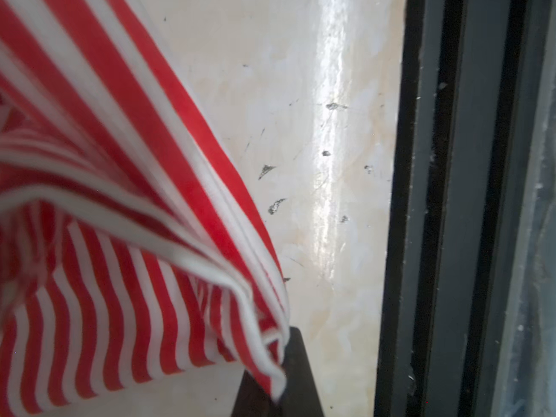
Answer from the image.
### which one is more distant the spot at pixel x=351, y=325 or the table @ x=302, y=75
spot at pixel x=351, y=325

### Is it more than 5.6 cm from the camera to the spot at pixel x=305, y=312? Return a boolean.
True

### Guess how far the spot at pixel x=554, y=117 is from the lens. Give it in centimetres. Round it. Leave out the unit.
13

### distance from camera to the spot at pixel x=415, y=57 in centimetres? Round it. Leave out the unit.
12

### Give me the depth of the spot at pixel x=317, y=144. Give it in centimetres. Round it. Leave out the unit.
12

